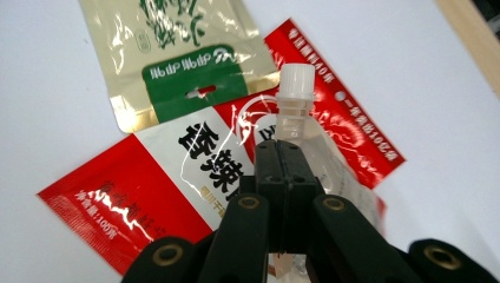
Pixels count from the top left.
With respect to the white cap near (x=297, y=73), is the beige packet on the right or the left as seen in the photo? Left
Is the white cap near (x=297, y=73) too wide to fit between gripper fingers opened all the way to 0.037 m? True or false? False
